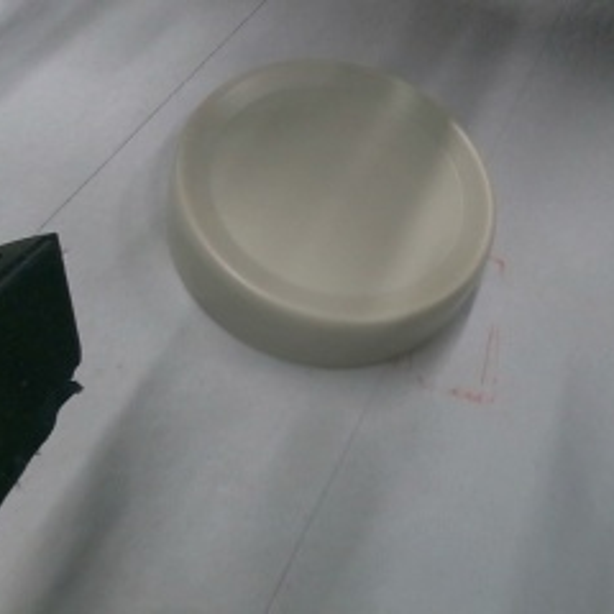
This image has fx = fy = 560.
The breadth of the white lid located at x=333, y=223 is about 79 millimeters.
